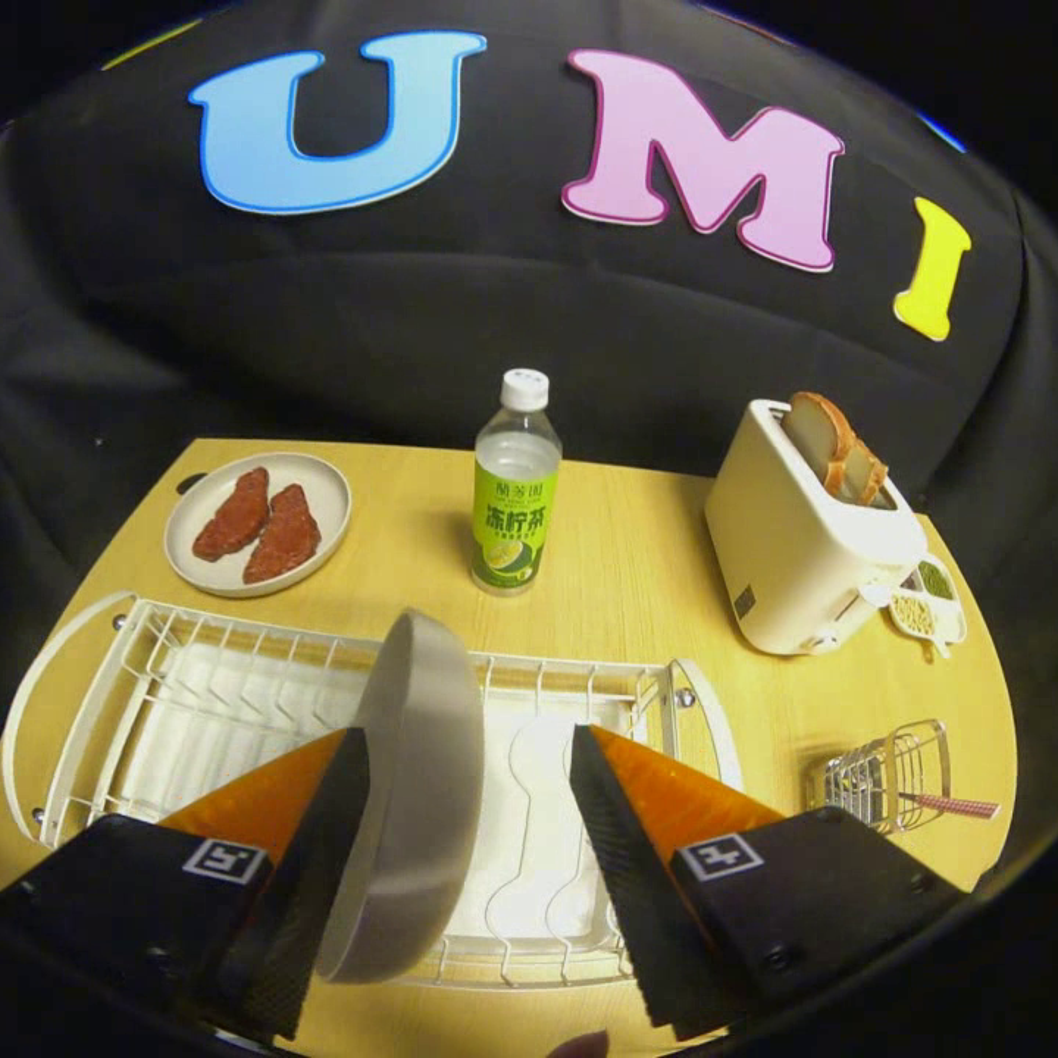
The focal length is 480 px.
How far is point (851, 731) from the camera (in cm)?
29.5
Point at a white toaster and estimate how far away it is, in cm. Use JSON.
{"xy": [795, 544], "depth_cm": 30.4}
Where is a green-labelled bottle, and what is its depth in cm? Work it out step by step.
Position in the image: (516, 492)
Opposite edges: (474, 480), (558, 482)
Apparent size = sqrt((558 - 474)**2 + (482 - 480)**2) = 84 px
Real size ~ 5.7 cm
Depth = focal length * real size / apparent size = 480 * 5.7 / 84 = 32.6 cm
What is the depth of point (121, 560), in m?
0.422
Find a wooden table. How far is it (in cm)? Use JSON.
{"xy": [641, 566], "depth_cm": 42.9}
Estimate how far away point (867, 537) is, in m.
0.256
